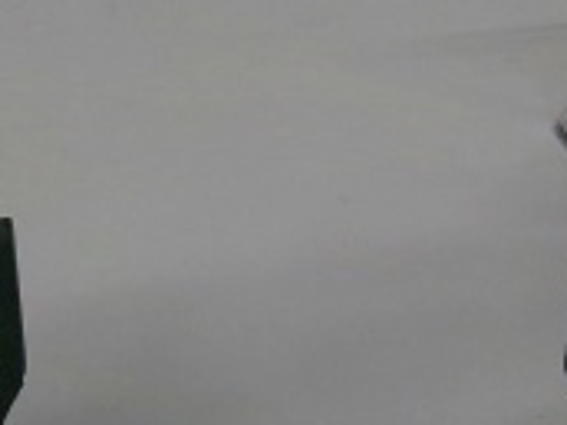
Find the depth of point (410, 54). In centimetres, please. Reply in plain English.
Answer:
The camera sees point (410, 54) at a depth of 26.8 centimetres.
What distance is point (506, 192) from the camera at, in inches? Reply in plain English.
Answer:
Point (506, 192) lies at roughly 9.3 inches from the camera.
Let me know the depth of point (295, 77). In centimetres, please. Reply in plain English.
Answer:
Relative to the camera, point (295, 77) sits at a depth of 24.7 centimetres.
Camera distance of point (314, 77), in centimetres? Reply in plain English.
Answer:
Point (314, 77) sits 24.9 centimetres from the camera.
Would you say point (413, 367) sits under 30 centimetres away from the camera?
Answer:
Yes.
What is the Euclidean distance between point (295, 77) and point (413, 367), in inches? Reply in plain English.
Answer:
distance from point (295, 77) to point (413, 367) is roughly 4.3 inches
